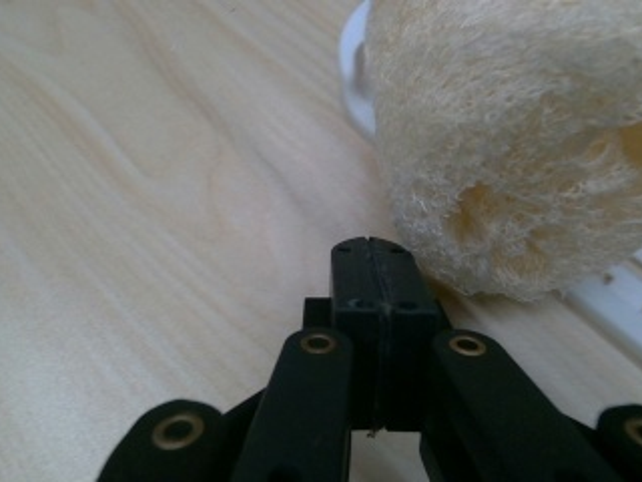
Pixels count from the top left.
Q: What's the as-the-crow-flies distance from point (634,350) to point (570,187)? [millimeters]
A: About 56 millimeters, straight-line.
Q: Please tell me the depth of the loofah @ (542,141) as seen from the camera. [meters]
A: I'd estimate 0.074 meters.
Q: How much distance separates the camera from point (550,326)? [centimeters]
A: 11.3 centimeters or so.
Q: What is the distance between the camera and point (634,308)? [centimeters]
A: It's roughly 11.1 centimeters from the lens.
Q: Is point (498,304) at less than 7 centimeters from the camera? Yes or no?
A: No.
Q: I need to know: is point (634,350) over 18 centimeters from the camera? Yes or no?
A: No.
